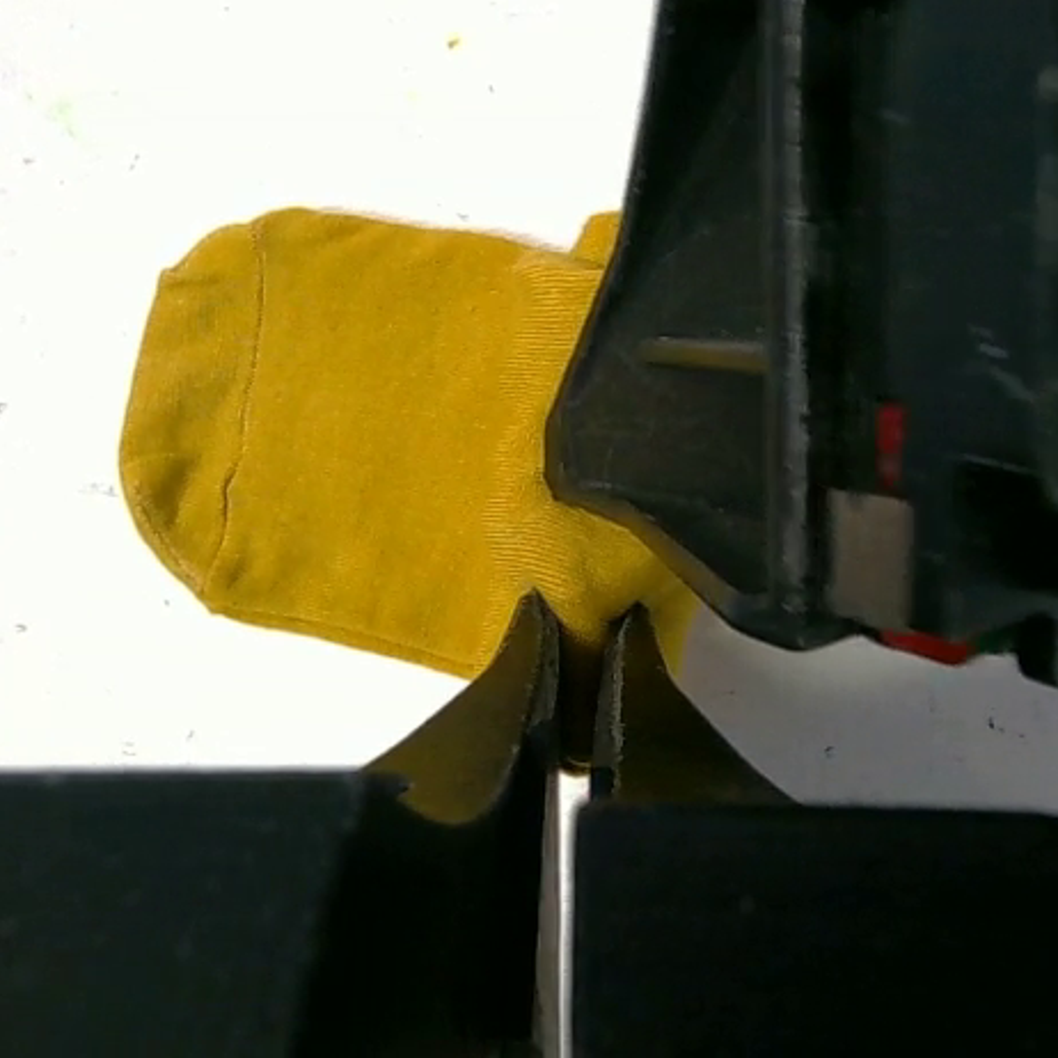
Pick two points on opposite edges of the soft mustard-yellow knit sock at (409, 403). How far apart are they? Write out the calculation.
Actual size ~ 8.5 cm
Endpoints: (405, 657), (412, 227)
Size in pixels = sqrt((412 - 405)**2 + (657 - 227)**2) = 430 px
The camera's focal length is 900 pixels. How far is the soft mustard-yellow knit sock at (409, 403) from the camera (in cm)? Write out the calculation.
Distance from the camera = focal length * actual size / size in pixels = 900 * 8.5 / 430 = 17.8 cm
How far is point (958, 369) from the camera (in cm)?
6.2
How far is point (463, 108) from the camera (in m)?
0.18
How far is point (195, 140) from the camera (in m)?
0.19
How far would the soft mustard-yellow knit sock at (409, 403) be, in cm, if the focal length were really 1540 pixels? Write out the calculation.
Distance from the camera = focal length * actual size / size in pixels = 1540 * 8.5 / 430 = 30.4 cm
